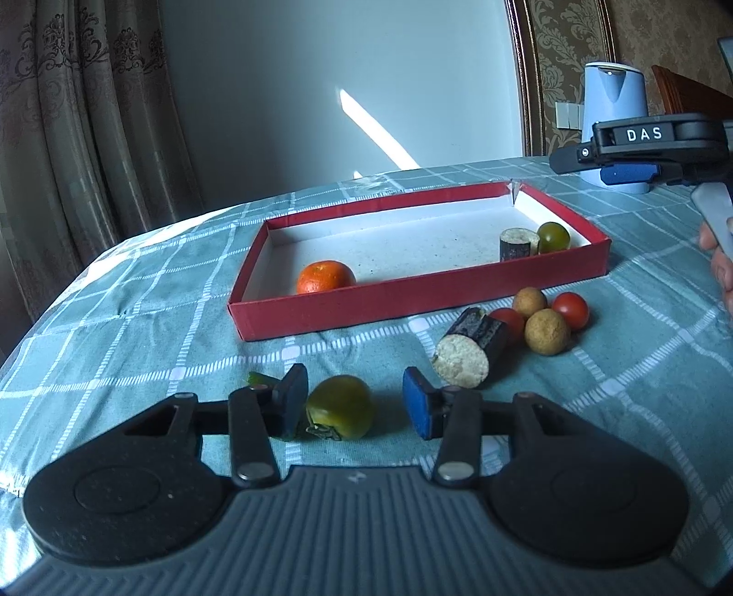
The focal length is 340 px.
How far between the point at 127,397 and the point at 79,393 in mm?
62

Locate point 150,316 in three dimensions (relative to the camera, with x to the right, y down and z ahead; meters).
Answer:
(-0.207, 0.026, 0.299)

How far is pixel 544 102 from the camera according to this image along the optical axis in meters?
0.851

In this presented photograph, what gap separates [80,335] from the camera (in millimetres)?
286

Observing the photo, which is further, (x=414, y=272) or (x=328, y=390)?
(x=414, y=272)

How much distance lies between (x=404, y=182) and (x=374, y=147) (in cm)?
61.0

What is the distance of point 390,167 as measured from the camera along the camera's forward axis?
113.9cm

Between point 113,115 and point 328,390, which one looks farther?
point 113,115

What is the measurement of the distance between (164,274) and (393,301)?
31.5 cm

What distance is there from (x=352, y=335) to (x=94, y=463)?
0.196 metres

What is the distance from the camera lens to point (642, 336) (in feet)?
0.574

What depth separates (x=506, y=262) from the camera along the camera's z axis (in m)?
0.223

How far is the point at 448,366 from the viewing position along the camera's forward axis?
0.592ft

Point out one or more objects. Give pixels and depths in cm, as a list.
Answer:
- red box [412, 300]: 23.6 cm
- green tomato [553, 236]: 26.3 cm
- green persimmon [340, 406]: 15.0 cm

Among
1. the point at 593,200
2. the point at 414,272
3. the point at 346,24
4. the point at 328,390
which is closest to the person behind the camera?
the point at 328,390

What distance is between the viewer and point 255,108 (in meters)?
1.063

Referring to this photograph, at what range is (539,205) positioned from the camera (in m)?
0.346

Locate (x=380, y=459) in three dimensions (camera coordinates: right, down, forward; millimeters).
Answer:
(11, 80, 149)
